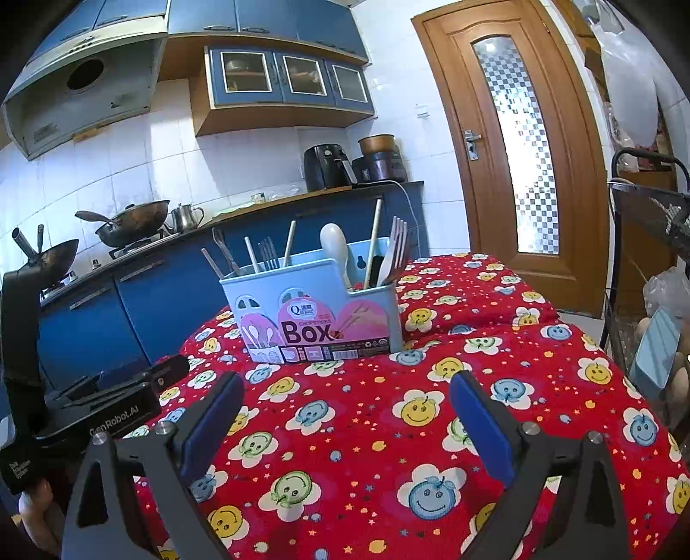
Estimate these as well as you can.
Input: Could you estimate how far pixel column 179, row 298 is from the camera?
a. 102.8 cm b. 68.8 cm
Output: b. 68.8 cm
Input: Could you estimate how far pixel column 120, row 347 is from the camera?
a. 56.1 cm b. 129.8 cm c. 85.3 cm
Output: a. 56.1 cm
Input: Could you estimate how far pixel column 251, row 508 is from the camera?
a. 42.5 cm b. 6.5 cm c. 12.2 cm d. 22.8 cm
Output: c. 12.2 cm
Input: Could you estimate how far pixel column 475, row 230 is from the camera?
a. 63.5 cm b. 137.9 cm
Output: b. 137.9 cm
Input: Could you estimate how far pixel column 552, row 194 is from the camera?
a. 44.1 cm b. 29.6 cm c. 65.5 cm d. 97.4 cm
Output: d. 97.4 cm
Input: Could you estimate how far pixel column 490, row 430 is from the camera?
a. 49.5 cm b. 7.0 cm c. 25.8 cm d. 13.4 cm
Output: b. 7.0 cm
